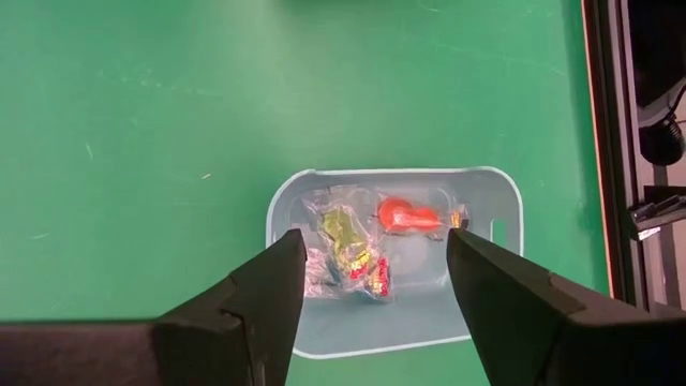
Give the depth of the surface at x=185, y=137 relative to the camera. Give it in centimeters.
It's roughly 22 centimeters from the lens.
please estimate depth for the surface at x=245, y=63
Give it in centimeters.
It's about 23 centimeters away.
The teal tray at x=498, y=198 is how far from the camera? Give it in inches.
Close to 9 inches.
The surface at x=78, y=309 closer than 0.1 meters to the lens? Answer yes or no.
No
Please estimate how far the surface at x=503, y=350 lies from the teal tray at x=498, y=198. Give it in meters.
Just about 0.16 meters.
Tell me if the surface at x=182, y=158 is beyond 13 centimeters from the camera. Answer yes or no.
Yes
